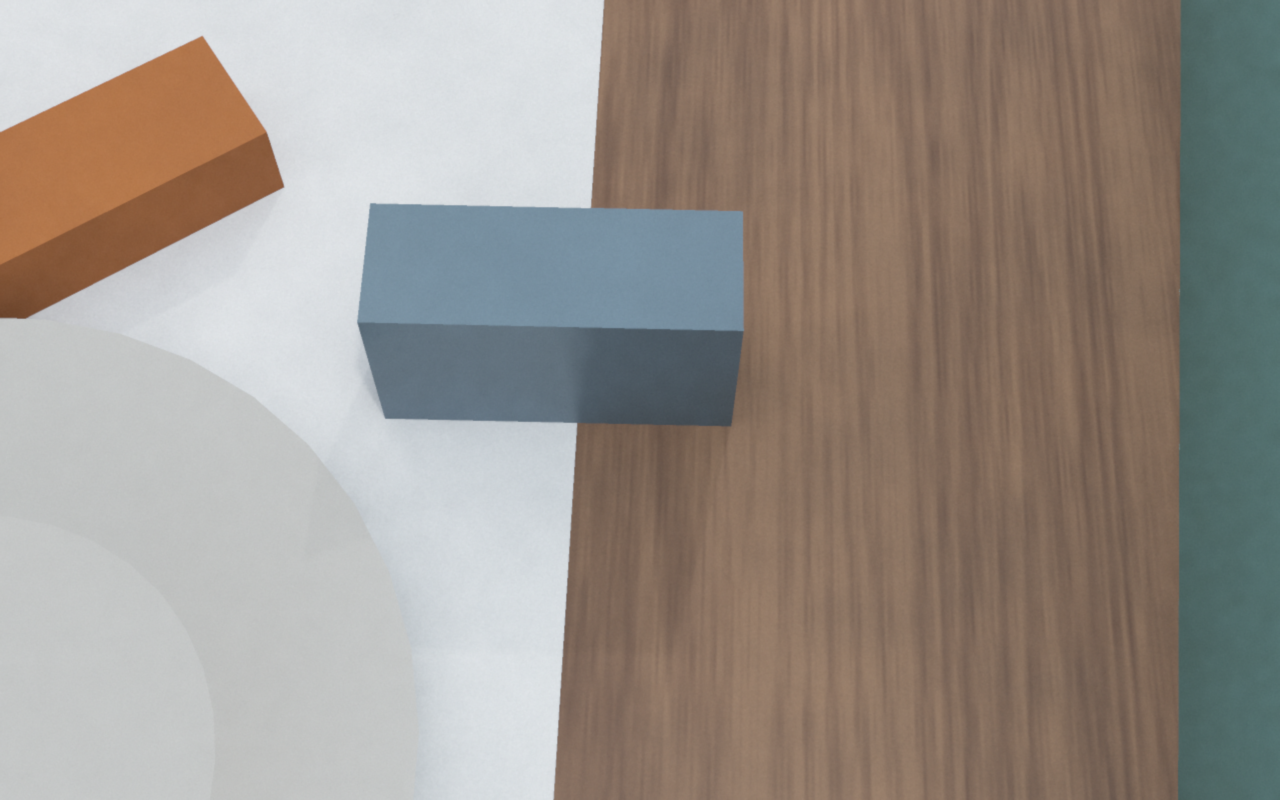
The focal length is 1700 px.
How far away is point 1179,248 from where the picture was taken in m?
0.45

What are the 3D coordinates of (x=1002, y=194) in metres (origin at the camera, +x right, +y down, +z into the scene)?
(0.098, -0.055, 0.458)

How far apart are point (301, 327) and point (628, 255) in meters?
0.10

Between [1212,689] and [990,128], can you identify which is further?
[990,128]

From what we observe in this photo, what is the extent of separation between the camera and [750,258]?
0.45 m

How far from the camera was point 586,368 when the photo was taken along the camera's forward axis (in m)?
0.40

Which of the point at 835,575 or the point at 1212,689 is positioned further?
the point at 835,575

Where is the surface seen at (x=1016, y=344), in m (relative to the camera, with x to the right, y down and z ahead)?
(0.097, -0.014, 0.437)

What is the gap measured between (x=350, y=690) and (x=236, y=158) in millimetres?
144

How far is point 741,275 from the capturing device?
38.8cm

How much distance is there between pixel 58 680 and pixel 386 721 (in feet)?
0.26

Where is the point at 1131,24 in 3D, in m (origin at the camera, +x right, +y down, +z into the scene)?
(0.140, -0.107, 0.484)

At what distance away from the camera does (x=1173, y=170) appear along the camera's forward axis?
46.2cm

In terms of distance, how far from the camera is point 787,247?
450 mm

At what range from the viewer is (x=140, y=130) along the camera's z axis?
0.43 meters

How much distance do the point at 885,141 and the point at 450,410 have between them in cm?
14.3

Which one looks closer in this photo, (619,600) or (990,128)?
(619,600)

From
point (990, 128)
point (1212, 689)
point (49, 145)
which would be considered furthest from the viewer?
point (990, 128)

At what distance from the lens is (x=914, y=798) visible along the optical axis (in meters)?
0.39

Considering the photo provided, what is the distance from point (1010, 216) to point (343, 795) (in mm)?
229

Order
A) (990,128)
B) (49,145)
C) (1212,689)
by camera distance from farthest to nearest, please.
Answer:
1. (990,128)
2. (49,145)
3. (1212,689)

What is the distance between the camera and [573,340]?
15.25 inches
